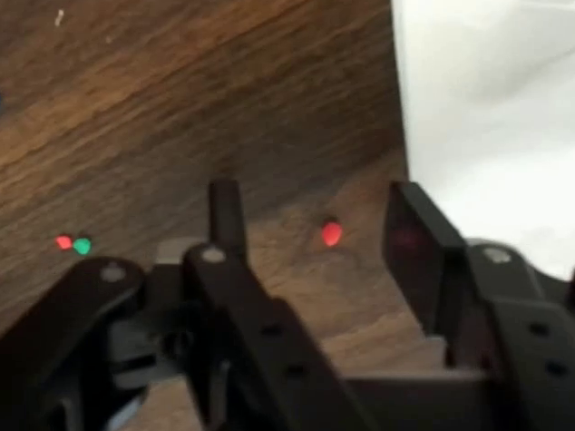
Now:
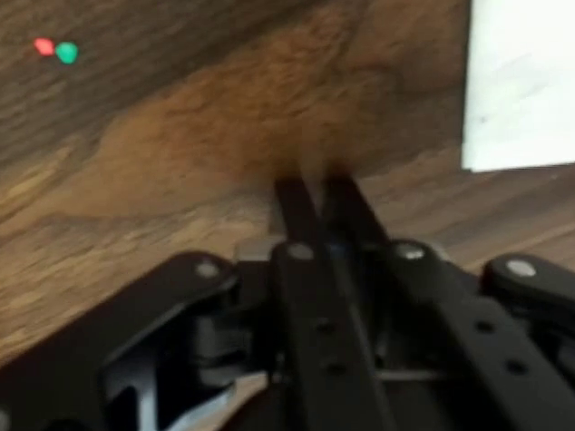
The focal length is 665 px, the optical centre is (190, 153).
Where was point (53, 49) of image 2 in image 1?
[71, 243]
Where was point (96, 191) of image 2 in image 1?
hidden
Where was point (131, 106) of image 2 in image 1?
hidden
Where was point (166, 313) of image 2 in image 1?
on the gripper
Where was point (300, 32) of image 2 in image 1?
[272, 225]
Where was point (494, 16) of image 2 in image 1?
hidden
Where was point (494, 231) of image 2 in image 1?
hidden
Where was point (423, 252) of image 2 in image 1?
on the gripper
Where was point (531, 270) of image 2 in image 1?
on the gripper
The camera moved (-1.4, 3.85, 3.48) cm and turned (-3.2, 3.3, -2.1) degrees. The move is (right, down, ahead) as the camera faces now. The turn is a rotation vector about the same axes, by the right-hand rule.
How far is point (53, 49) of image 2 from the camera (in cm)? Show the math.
Same point in image 1: (71, 243)
Lens distortion: small
Corrected for the turn = (71, 243) rotated by (3.2, -3.3, 2.1) degrees = (29, 201)
Parallax in y = 201 - 49 = 152 px
Pixels from centre = 201 - 153 = 48 px
Depth = (focal length * move down - pixels from centre * move ahead) / parallax = (665 * 3.85 - 48 * 3.48) / 152 = (2560.25 - 167.04) / 152 = 2393.21 / 152 = 15.7 cm
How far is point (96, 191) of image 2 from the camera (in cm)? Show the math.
Same point in image 1: hidden, so can't triangulate
Depth by eye ≈ 17.5 cm
